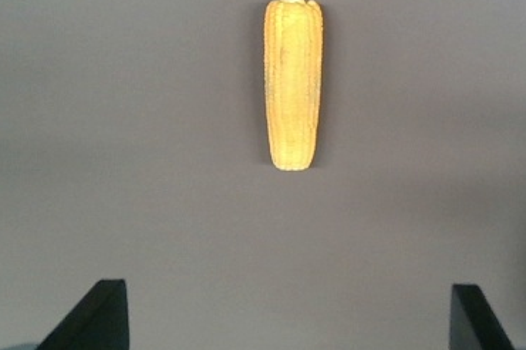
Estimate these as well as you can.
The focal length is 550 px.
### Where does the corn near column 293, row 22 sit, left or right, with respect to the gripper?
Confirmed: left.

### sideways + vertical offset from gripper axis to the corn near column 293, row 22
Move the gripper 17 mm left and 86 mm up.

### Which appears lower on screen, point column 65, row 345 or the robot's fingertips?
In the shot, point column 65, row 345 appears lower than the robot's fingertips.

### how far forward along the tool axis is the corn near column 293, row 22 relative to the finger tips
The corn near column 293, row 22 is 308 mm ahead.

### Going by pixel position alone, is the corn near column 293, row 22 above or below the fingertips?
In the photo, the corn near column 293, row 22 is above the fingertips.

